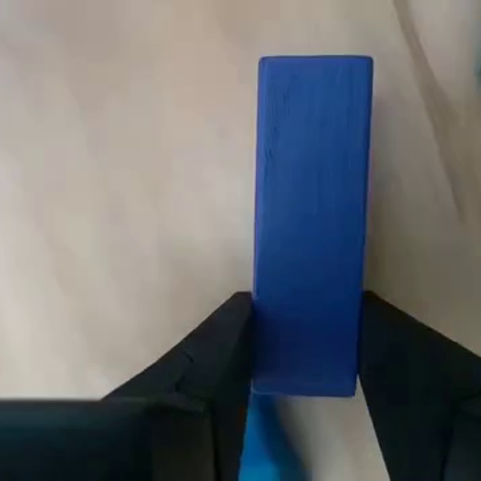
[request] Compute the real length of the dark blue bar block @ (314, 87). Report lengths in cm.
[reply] Approx. 7.3 centimeters
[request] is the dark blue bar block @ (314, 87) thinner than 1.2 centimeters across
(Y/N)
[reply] N
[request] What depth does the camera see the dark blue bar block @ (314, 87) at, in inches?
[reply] Approx. 3.6 inches
